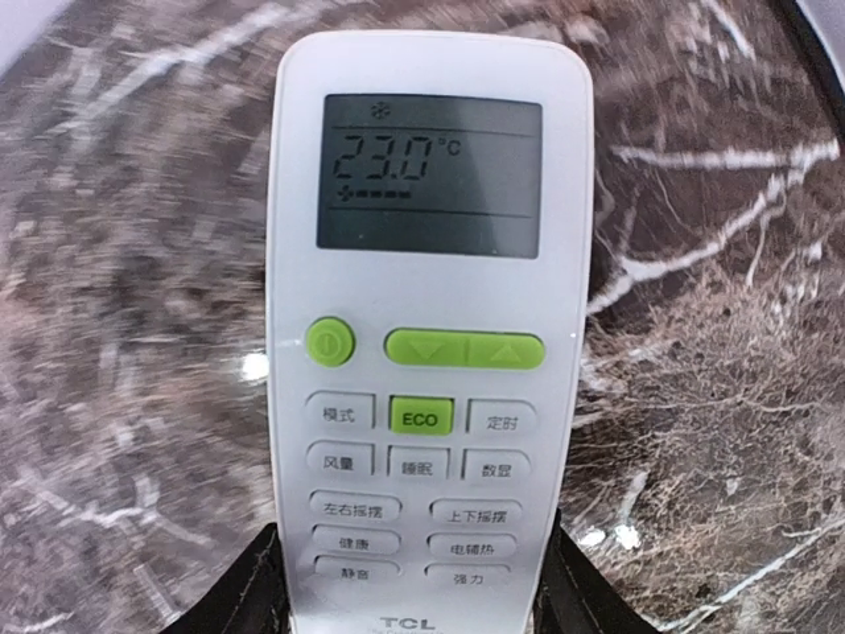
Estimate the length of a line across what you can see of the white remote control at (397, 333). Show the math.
True size ≈ 5.4 cm
Edges: (267, 329), (581, 339)
Apparent size = √((581 − 267)² + (339 − 329)²) = 314 px
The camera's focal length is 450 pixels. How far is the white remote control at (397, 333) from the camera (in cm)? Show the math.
Distance from the camera = focal length × true size ÷ apparent size = 450 × 5.4 ÷ 314 = 7.7 cm
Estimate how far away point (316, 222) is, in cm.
7.2
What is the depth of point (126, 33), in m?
0.204
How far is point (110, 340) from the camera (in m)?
0.211
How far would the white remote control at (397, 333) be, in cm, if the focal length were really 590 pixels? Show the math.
Distance from the camera = focal length × true size ÷ apparent size = 590 × 5.4 ÷ 314 = 10.1 cm
